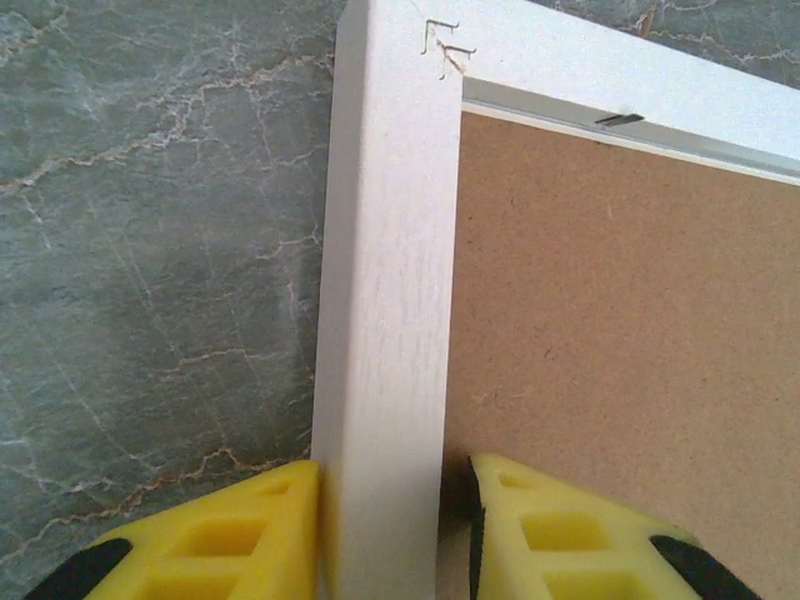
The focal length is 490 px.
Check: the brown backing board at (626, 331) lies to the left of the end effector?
No.
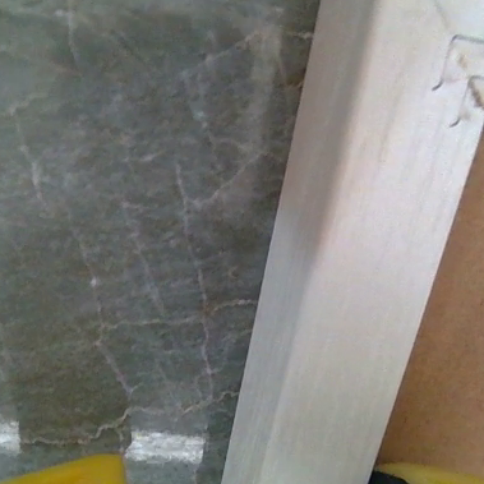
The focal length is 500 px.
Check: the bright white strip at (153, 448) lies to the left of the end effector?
Yes.
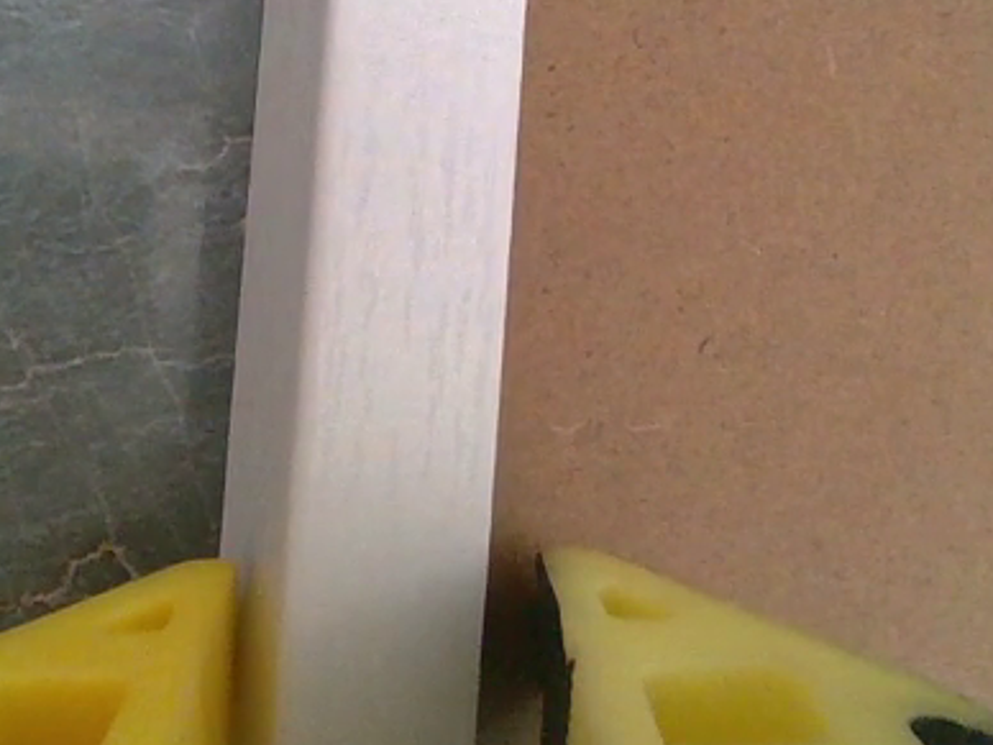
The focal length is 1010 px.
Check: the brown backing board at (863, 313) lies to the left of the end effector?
No.
